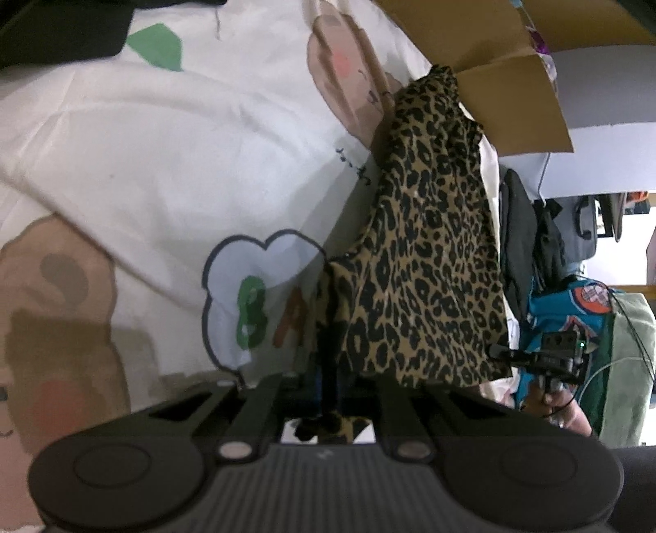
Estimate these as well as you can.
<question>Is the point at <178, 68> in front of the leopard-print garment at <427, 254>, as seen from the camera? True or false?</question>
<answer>True</answer>
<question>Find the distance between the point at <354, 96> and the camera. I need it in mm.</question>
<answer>255 millimetres</answer>
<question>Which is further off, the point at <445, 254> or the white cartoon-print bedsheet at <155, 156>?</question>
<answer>The point at <445, 254></answer>
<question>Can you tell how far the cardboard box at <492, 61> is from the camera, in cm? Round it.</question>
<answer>36 centimetres</answer>
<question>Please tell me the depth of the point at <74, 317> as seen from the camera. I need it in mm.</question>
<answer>112 millimetres</answer>
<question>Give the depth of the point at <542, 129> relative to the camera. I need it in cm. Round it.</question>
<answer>41 centimetres</answer>
